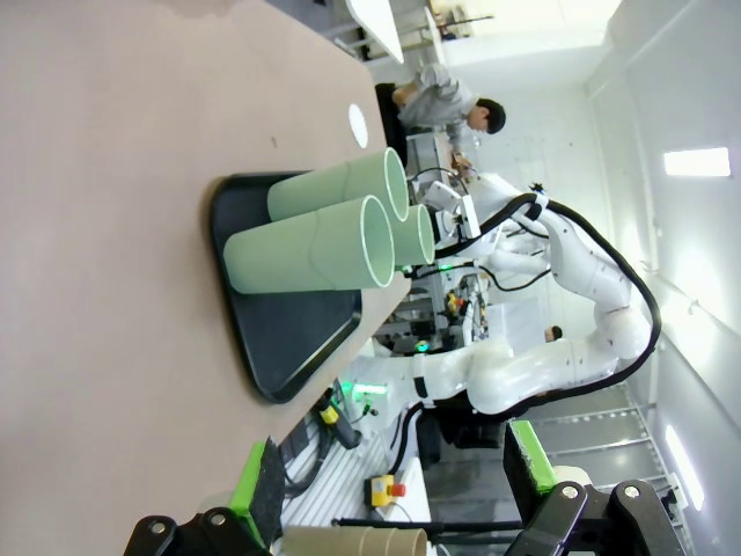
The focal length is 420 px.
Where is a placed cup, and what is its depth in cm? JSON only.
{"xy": [338, 246], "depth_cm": 35.5}
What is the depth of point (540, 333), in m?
2.303
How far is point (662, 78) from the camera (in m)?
2.653
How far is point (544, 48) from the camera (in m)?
3.407
